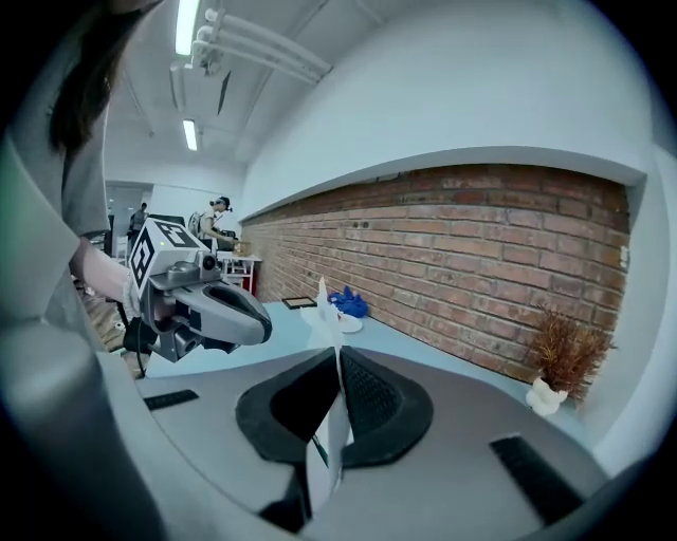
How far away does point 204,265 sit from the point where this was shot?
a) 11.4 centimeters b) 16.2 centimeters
b) 16.2 centimeters
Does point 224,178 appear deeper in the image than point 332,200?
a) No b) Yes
b) Yes
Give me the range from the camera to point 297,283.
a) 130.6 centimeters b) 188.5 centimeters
a) 130.6 centimeters
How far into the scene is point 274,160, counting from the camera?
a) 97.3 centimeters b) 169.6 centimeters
b) 169.6 centimeters
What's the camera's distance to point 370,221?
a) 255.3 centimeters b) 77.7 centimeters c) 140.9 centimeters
b) 77.7 centimeters
